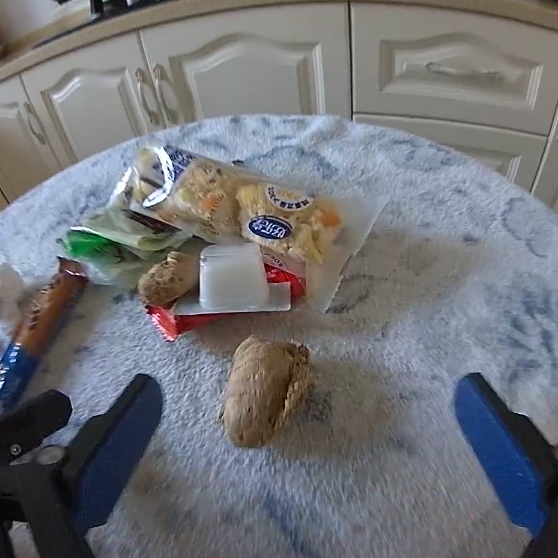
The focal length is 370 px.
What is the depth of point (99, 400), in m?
0.15
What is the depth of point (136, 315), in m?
0.18
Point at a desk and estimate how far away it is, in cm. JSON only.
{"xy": [435, 478], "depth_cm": 11.5}
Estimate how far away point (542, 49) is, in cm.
45.3
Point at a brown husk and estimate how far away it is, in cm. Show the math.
Pixel: (265, 397)
Edges: (226, 385), (303, 403)
Apparent size = sqrt((303 - 226)^2 + (403 - 385)^2) = 79 px
True size ≈ 2.8 cm
Distance from the camera = focal length * true size / apparent size = 370 * 2.8 / 79 = 13.1 cm
